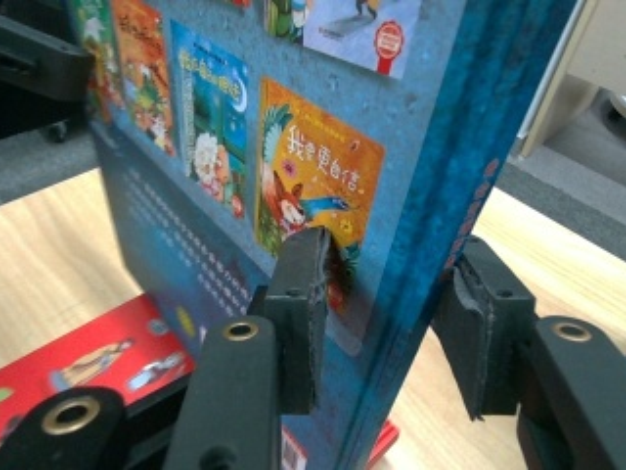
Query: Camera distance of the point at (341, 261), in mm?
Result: Roughly 94 mm from the viewpoint.
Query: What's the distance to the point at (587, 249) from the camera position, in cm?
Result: Close to 37.1 cm.
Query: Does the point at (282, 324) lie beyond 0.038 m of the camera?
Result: yes
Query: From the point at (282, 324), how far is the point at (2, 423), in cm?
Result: approx 24.7 cm
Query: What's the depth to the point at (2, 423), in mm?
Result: Roughly 239 mm.
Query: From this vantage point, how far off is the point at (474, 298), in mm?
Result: The depth is 76 mm.
